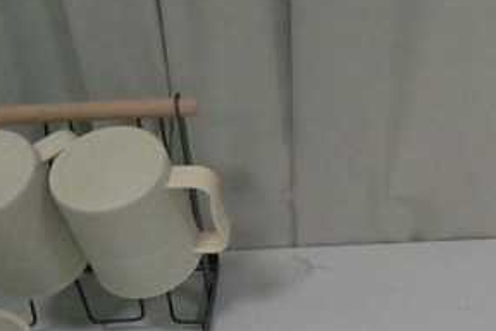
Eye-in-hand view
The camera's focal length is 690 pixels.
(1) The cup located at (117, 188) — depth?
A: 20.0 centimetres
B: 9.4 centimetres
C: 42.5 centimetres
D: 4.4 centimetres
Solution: C
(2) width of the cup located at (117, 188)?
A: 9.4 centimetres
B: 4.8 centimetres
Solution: A
